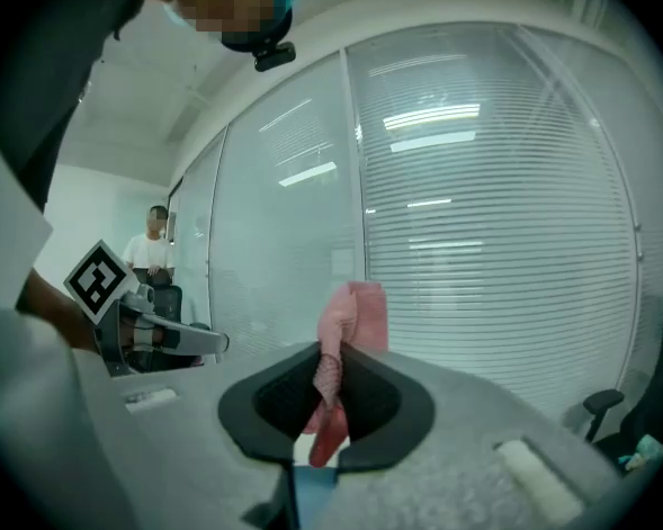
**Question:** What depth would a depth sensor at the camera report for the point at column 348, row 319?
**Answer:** approx. 4.4 inches

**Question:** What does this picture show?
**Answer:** A black gripper holds a piece of pink fabric above a pale surface in a room with glass partition walls.

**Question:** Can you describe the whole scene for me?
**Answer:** In the foreground, a dark gripper pinches a pink cloth over a pale grey surface, with white rolled-up-looking items lying to either side. On the left is another device carrying a black-and-white square marker, and a person in a white top stands further back. Tall glass partitions with blinds and reflected ceiling lights fill much of the background.

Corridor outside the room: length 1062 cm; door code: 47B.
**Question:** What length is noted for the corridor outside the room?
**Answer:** 1062 cm

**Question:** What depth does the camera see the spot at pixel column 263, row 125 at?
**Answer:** approx. 33.0 inches

